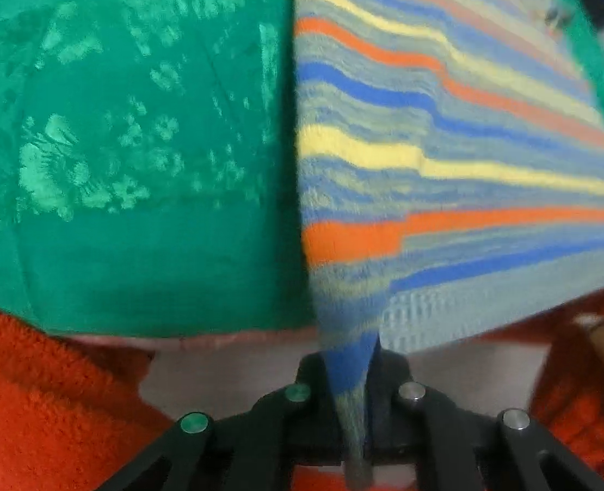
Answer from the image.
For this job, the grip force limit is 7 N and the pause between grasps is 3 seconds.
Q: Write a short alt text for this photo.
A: A gripper reaches toward textiles laid out on a surface, seen from close above.
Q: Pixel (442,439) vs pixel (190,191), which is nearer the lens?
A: Pixel (442,439) is closer to the camera.
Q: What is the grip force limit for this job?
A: The grip force limit is 7 N.
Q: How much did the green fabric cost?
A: The photo doesn't show what the green fabric cost, so I can't tell.
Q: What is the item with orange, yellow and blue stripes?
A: A striped knitted cloth
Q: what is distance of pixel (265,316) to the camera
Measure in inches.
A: I'd say 5.4 inches.
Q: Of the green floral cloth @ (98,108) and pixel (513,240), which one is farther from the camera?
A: Pixel (513,240) is deeper.
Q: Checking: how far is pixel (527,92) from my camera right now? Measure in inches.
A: That's 7.7 inches.
